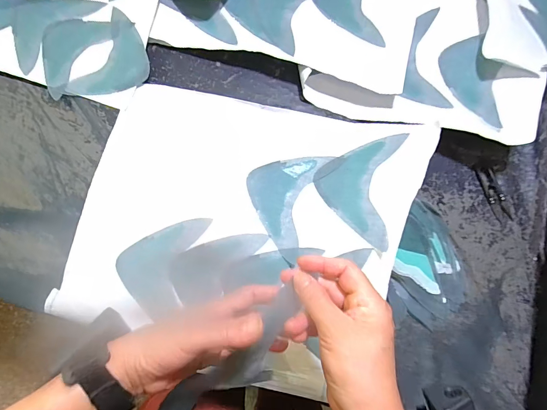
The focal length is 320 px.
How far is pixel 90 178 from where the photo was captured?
1.641 feet

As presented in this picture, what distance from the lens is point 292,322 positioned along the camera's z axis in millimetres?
285

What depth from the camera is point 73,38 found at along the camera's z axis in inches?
21.52

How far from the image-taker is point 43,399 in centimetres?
22.9

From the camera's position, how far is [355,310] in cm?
27.3

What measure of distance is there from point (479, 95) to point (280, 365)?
0.501 metres

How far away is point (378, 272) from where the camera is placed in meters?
0.457

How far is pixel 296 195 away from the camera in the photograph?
519 mm

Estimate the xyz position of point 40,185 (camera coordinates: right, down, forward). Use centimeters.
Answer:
(-37.3, -3.1, 49.2)

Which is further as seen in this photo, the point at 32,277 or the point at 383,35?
the point at 383,35

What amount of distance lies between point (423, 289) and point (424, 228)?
0.297ft

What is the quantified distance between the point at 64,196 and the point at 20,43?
291 millimetres

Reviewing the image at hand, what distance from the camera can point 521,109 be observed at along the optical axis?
49.2 centimetres

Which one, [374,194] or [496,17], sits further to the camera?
[496,17]

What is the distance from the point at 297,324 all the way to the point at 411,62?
19.07 inches

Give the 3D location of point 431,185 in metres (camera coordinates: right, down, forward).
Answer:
(0.251, -0.031, 0.534)

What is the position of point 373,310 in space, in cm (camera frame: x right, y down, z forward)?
(8.1, 8.6, 27.0)

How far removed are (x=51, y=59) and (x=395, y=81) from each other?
0.580 meters

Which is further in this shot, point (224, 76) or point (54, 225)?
point (224, 76)

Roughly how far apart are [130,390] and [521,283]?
536 mm

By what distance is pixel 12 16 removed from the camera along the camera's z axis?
54.1cm
